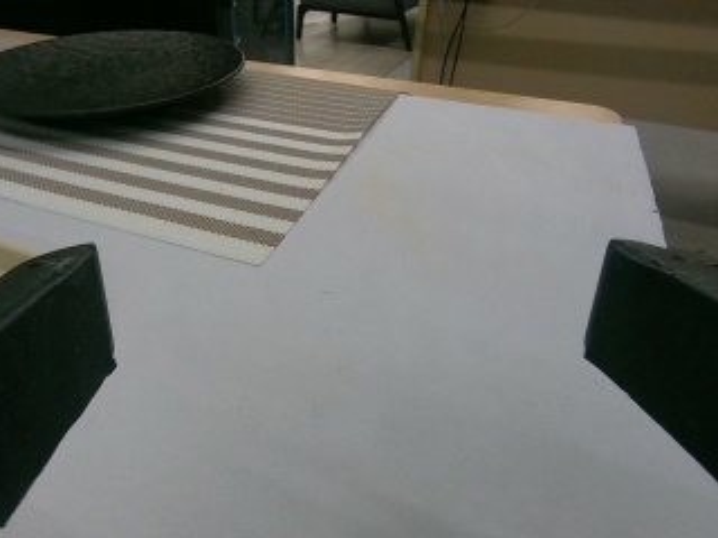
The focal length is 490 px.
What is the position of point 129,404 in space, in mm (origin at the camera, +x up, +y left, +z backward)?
(-44, 74, -150)

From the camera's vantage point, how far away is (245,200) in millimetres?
250

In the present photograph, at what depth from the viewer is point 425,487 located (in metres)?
0.136

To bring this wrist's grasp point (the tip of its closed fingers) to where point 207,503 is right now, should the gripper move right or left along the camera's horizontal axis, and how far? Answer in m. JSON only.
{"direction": "left", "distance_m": 0.039}

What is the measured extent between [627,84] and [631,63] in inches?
2.02

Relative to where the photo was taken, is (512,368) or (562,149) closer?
(512,368)

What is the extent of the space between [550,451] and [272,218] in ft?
0.510

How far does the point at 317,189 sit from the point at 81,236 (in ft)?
0.393

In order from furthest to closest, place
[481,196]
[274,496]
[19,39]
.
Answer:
[19,39]
[481,196]
[274,496]

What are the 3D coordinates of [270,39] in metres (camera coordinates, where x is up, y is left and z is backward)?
(0.876, 0.339, -1.827)

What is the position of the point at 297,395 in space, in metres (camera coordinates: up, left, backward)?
(-0.041, 0.020, -0.157)

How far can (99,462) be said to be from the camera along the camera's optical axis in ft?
0.439

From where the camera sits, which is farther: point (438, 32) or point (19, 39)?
point (438, 32)

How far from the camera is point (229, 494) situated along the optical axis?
13.0cm

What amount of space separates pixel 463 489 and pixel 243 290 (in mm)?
110

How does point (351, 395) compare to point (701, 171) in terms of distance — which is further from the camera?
point (701, 171)

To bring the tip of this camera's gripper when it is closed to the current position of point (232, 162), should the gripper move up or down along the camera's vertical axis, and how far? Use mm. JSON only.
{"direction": "up", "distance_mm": 70}

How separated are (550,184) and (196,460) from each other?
0.231 metres

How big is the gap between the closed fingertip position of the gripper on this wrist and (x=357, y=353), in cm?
6.5

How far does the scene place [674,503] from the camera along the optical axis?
0.137 m

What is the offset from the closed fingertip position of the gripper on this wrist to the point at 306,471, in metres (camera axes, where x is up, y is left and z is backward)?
(-0.051, 0.013, -0.024)

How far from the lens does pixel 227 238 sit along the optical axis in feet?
0.732

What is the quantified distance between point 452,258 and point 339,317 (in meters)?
0.063

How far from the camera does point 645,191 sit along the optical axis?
0.276m

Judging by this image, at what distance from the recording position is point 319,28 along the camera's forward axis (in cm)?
360.4

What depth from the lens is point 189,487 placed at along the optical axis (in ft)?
0.427

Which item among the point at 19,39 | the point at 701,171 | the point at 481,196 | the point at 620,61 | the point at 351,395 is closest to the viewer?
the point at 351,395
